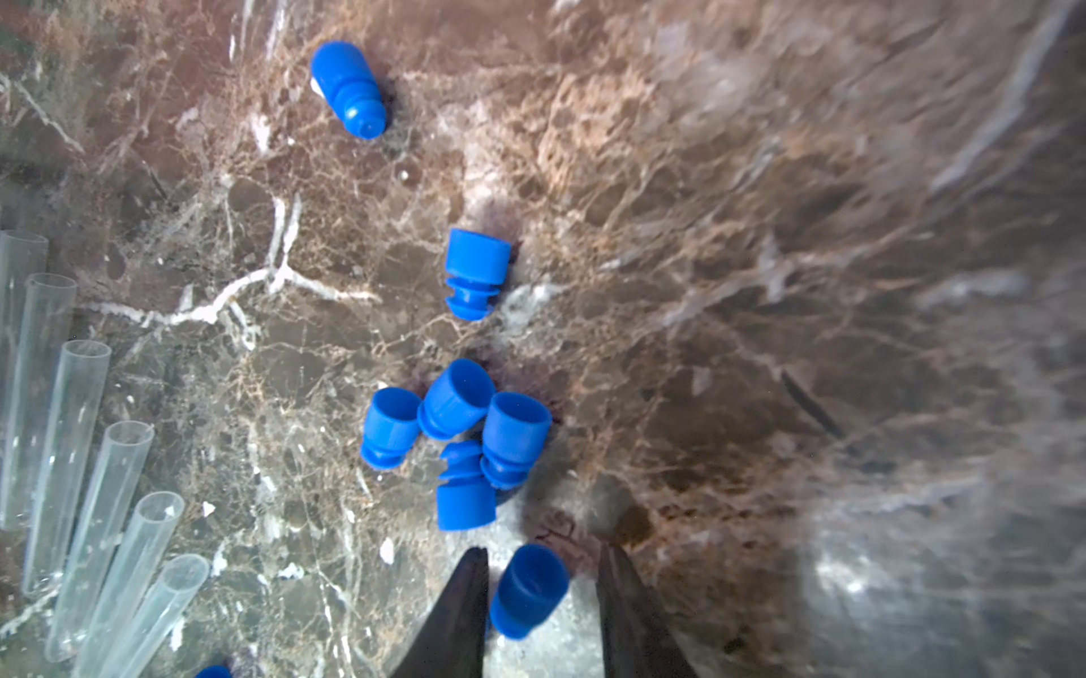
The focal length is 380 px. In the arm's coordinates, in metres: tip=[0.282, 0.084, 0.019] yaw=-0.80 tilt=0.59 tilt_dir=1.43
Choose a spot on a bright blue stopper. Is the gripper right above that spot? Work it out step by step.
Bright blue stopper: at (533, 585)
Spot straight below the gripper: (539, 565)
Error right in the picture ~ 0.000 m
Error up in the picture ~ -0.003 m
Picture right, in the arm's axes = (cos(yaw), sin(yaw)) = (cos(-0.80), sin(-0.80)) = (0.697, -0.717)
Picture up, in the arm's axes = (-sin(yaw), cos(yaw)) = (0.717, 0.697)
Move = error right * picture right + error up * picture up = 0.000 * (0.697, -0.717) + (-0.003) * (0.717, 0.697) = (-0.002, -0.002) m
Target = tip + move = (0.282, 0.084) + (-0.002, -0.002) = (0.280, 0.082) m
Length of the move = sqrt((-0.002)**2 + (-0.002)**2) = 0.003 m
Lined up (within 0.02 m)? 0.003 < 0.02, so yes
